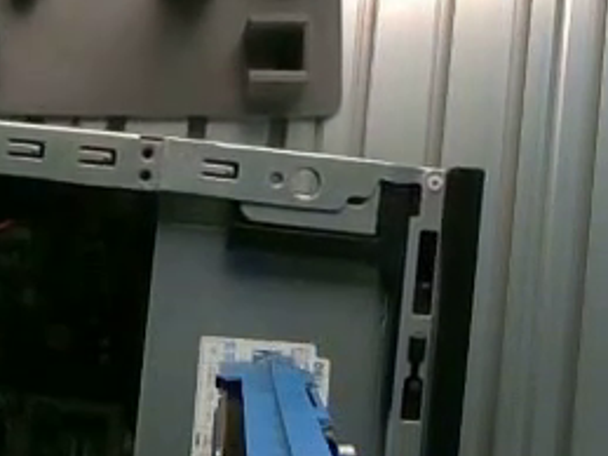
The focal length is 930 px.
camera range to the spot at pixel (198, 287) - 29.8 cm
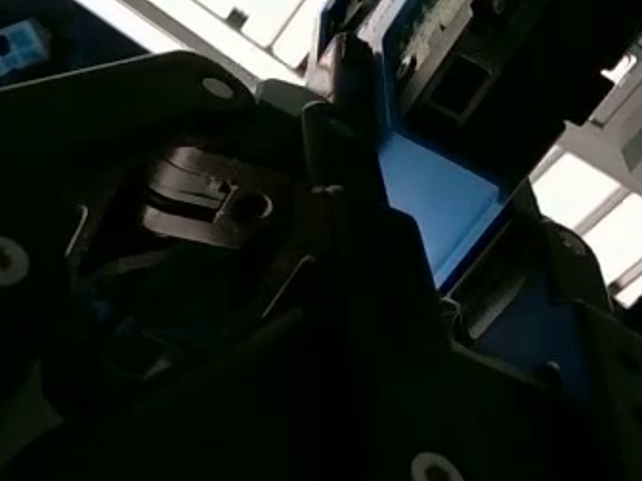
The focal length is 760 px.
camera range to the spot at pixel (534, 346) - 10.9 cm
